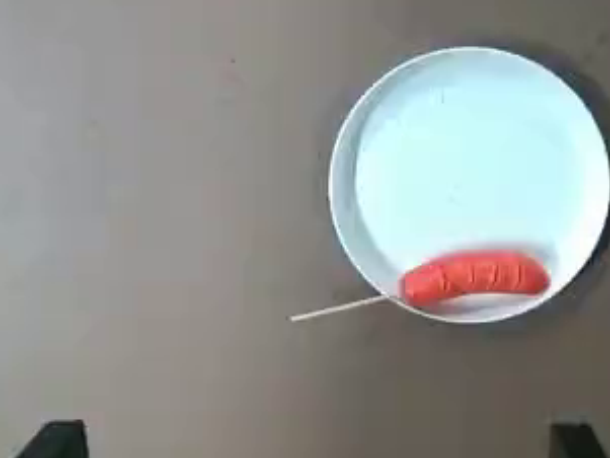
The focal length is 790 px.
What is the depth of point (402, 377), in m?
0.555
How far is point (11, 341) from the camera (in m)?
0.575
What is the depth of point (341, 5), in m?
0.524
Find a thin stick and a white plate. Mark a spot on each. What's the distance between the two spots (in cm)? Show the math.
Thin stick: pixel (375, 298), depth ≈ 54.3 cm
White plate: pixel (471, 150), depth ≈ 52.7 cm
Offset across the image ≈ 12.0 cm
Depth offset = 54.3 − 52.7 = 1.6 cm
Total distance = √(offset across the image² + depth offset²) = √(12.0² + 1.6²) = 12.1 cm
